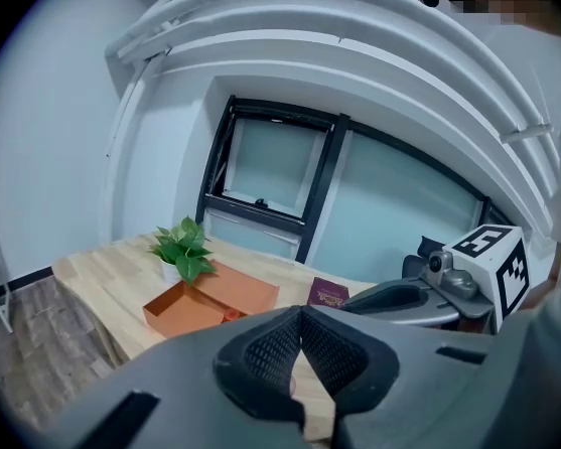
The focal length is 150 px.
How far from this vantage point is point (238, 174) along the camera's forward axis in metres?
1.344

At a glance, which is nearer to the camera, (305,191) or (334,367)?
(334,367)

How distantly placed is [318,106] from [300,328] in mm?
1294

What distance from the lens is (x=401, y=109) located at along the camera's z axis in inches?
24.26

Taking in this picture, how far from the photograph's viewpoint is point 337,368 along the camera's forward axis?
0.194 feet

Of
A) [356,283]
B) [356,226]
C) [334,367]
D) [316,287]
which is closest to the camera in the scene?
[334,367]

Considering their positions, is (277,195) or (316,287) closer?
(316,287)

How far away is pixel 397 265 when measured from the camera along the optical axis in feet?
3.518

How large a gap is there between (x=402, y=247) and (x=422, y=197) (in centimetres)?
45.9

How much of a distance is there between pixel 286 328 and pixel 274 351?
17mm

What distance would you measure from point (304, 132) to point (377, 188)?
737 mm

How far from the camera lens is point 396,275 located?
1084 mm

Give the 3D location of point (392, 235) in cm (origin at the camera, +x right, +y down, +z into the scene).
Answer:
(91.2, 7.9, 105.3)

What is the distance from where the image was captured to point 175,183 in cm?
93.6

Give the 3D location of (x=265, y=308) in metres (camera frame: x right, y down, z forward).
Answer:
(-0.040, 0.206, 0.343)

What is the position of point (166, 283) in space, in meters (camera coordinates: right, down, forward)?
(-0.349, 0.172, 0.393)

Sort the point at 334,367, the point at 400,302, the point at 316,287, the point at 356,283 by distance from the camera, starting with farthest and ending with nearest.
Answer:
the point at 356,283 → the point at 316,287 → the point at 400,302 → the point at 334,367

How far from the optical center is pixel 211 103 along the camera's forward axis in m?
0.919

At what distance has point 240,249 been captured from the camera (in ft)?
2.727

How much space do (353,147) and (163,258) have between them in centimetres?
129.1

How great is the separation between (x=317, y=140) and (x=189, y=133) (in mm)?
938

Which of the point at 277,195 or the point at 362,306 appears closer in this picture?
the point at 362,306

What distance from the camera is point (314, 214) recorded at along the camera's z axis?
1.060 meters
